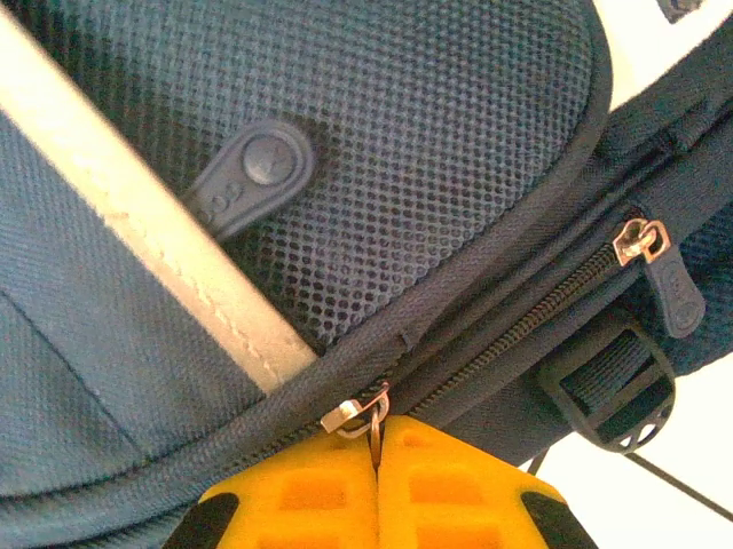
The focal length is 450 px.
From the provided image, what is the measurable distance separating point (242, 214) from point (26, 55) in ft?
0.121

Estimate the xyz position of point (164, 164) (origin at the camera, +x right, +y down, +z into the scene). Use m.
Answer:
(-0.031, -0.018, 0.069)

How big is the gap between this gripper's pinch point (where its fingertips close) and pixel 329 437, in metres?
0.016

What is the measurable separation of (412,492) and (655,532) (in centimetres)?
16.3

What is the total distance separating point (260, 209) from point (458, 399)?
65mm

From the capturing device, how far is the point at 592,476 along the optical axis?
17.1 centimetres

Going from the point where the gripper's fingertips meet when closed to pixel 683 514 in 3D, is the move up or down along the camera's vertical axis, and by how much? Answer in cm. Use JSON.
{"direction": "down", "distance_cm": 5.6}

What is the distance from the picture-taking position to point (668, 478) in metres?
0.174

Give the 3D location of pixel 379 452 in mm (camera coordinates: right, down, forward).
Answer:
(2, 29, 76)

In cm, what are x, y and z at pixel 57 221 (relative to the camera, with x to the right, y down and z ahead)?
(-4.6, -0.9, 6.6)

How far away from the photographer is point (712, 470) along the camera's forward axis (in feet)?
0.575

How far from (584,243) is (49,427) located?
10.9cm

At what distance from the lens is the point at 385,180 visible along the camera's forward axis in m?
0.076

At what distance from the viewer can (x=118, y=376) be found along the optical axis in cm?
6.9

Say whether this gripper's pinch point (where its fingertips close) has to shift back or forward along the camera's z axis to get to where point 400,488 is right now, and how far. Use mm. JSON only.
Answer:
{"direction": "back", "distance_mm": 29}

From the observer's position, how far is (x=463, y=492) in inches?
2.69

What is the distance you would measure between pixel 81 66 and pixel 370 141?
45 mm

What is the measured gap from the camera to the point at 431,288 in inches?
3.02

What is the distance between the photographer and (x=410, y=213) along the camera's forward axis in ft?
0.253

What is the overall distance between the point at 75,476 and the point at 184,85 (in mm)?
62

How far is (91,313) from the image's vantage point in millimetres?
68

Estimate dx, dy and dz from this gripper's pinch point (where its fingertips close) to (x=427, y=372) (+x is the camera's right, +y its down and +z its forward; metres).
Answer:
(0.011, -0.014, 0.006)
